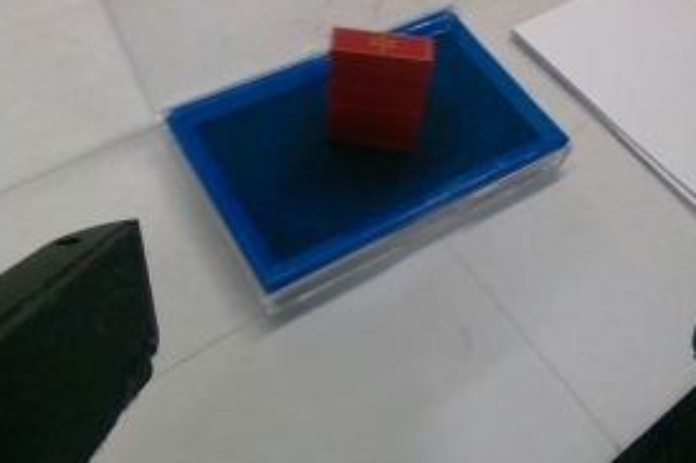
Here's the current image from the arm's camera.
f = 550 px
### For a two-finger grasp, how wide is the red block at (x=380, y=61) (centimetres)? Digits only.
3

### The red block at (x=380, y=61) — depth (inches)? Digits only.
7

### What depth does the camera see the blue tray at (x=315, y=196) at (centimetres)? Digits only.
19

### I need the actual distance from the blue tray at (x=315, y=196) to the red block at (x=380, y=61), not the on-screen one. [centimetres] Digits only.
5

